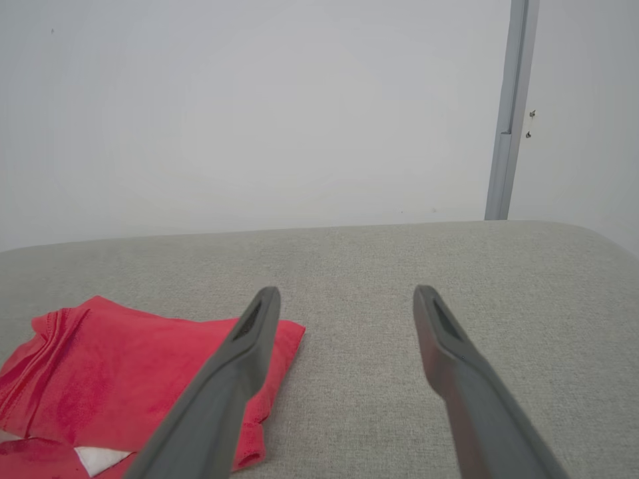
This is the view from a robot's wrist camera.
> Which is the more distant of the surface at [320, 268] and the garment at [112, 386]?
The surface at [320, 268].
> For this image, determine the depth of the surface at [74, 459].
About 21.1 centimetres.
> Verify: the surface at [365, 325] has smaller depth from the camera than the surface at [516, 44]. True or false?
True.
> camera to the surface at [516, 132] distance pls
About 58.6 centimetres.
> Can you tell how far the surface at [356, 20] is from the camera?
About 52.2 centimetres.
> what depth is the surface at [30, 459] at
About 21.6 centimetres.
